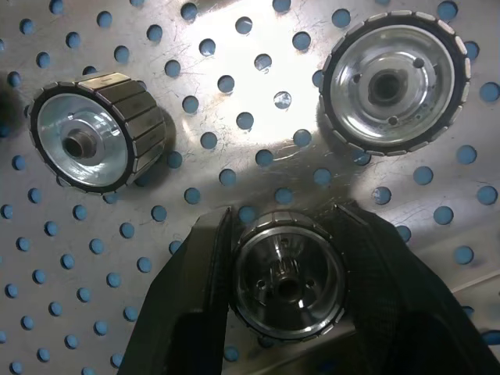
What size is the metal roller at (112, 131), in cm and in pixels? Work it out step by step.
Real size ≈ 4.4 cm
Edges: (35, 147), (163, 121)
Size in the image = sqrt((163 - 35)^2 + (147 - 121)^2) = 131 px
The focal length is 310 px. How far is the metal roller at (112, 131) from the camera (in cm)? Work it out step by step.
Distance from the camera = focal length * real size / size in the image = 310 * 4.4 / 131 = 10.4 cm
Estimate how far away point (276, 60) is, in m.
0.107
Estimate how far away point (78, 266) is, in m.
0.128
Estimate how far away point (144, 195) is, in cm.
11.9
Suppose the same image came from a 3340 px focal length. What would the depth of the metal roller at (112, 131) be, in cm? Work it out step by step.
Distance from the camera = focal length * real size / size in the image = 3340 * 4.4 / 131 = 112.2 cm
